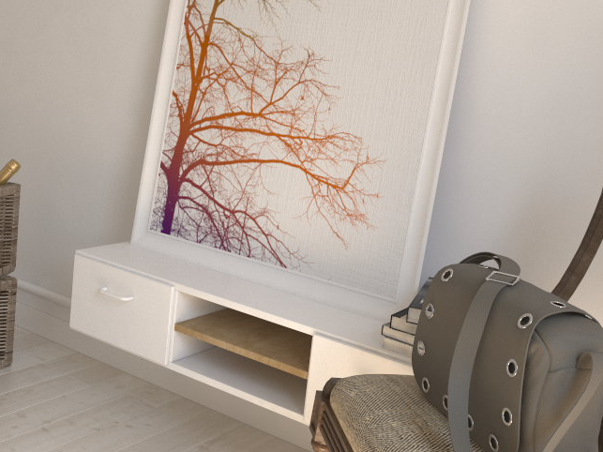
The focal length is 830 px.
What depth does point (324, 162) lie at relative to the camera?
75.6 inches

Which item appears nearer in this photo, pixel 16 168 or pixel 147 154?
pixel 147 154

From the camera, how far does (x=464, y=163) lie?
6.08 feet

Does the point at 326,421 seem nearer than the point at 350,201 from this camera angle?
Yes

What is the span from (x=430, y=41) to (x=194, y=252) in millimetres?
810

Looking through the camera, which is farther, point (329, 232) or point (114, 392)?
point (114, 392)

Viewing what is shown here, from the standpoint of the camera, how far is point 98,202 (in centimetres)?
254

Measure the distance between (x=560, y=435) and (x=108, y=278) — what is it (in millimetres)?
1297

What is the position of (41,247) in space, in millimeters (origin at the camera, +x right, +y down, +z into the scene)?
(-852, 68, 2719)

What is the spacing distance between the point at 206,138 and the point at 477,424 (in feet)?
3.86

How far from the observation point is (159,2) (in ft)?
7.61

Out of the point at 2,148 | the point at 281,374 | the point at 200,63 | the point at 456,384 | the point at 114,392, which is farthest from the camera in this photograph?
the point at 2,148

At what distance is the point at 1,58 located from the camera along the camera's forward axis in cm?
275

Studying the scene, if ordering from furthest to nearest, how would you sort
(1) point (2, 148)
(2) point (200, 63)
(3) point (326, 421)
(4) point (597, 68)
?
(1) point (2, 148)
(2) point (200, 63)
(4) point (597, 68)
(3) point (326, 421)

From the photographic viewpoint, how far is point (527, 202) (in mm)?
1781

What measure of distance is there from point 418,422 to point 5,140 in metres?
2.02

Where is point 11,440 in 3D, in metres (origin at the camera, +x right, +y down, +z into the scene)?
(-0.71, 0.52, 2.05)

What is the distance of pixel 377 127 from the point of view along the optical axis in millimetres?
1844

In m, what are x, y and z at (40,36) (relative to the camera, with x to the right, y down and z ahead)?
(-0.84, -0.61, 2.62)

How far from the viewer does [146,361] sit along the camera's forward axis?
8.11ft

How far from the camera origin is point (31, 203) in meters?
2.73

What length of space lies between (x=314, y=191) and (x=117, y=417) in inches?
33.0

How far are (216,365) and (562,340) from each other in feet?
3.56
